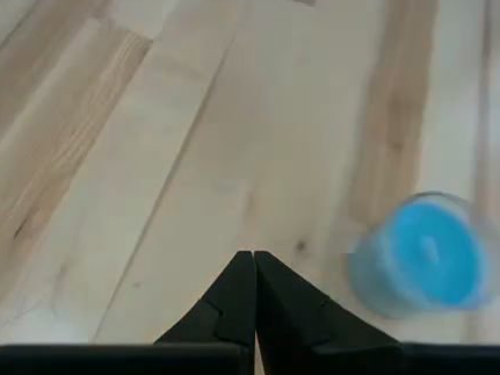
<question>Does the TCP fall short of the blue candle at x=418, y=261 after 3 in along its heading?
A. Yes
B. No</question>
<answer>B</answer>
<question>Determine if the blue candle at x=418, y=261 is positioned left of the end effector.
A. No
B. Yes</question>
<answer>A</answer>
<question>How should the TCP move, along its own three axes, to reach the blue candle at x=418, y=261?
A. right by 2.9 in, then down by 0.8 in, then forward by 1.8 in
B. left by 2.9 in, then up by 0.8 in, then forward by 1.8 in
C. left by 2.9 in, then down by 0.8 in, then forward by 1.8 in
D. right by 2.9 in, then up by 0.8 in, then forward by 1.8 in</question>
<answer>A</answer>
